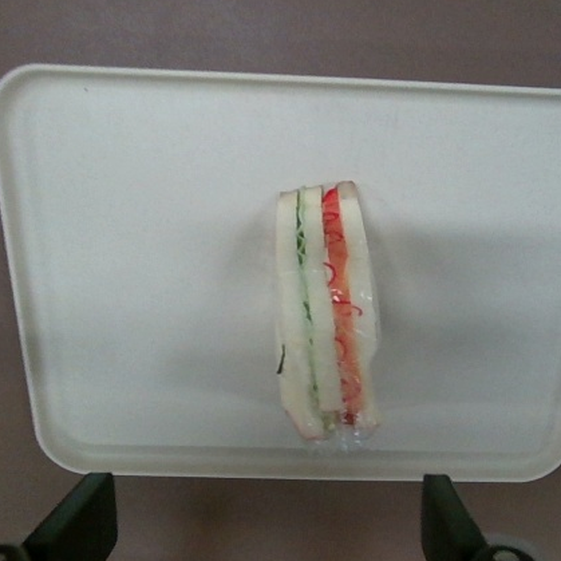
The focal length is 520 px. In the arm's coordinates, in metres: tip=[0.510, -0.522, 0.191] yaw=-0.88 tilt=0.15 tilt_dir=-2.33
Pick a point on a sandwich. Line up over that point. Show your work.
Sandwich: at (328, 313)
Going straight down, the gripper lands at: (283, 337)
Gap right in the image: about 0.025 m
Gap up in the image: about 0.013 m
Image right, in the arm's axes = (cos(yaw), sin(yaw)) = (cos(-0.88), sin(-0.88)) = (0.637, -0.771)
Image up, in the arm's axes = (-sin(yaw), cos(yaw)) = (0.771, 0.637)
Move = gap right * image right + gap up * image up = 0.025 * (0.637, -0.771) + 0.013 * (0.771, 0.637) = (0.026, -0.011) m
New position = tip + move = (0.510, -0.522) + (0.026, -0.011) = (0.536, -0.533) m
Length of the move = sqrt(0.026^2 + (-0.011)^2) = 0.028 m
Lined up to begin with (within 0.02 m)? 0.028 >= 0.02, so no
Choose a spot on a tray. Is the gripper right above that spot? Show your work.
Tray: at (122, 173)
Going straight down, the gripper lands at: (283, 337)
Gap right in the image: about -0.095 m
Gap up in the image: about 0.085 m
Image right, in the arm's axes = (cos(yaw), sin(yaw)) = (cos(-0.88), sin(-0.88)) = (0.637, -0.771)
Image up, in the arm's axes = (-sin(yaw), cos(yaw)) = (0.771, 0.637)
Move = gap right * image right + gap up * image up = -0.095 * (0.637, -0.771) + 0.085 * (0.771, 0.637) = (0.005, 0.127) m
New position = tip + move = (0.510, -0.522) + (0.005, 0.127) = (0.515, -0.395) m
Length of the move = sqrt(0.005^2 + 0.127^2) = 0.127 m
Lined up (within 0.02 m)? 0.127 >= 0.02, so no
